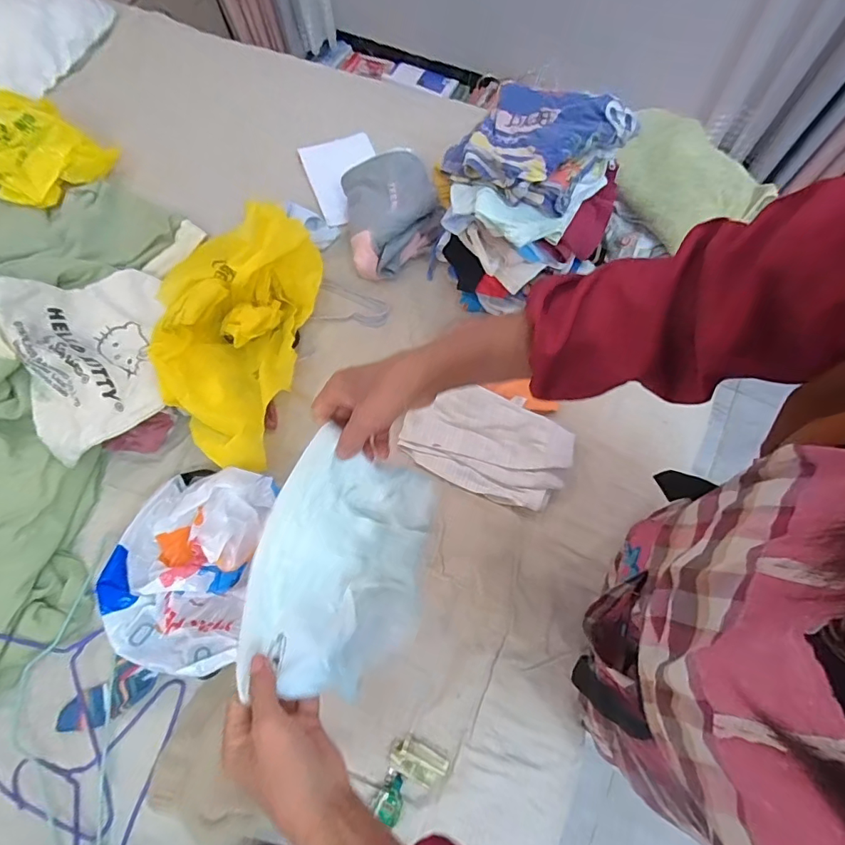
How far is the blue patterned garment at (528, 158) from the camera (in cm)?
62.5
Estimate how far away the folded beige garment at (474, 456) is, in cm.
72.5
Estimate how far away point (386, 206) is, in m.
0.801
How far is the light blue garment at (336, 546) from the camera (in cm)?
47.7
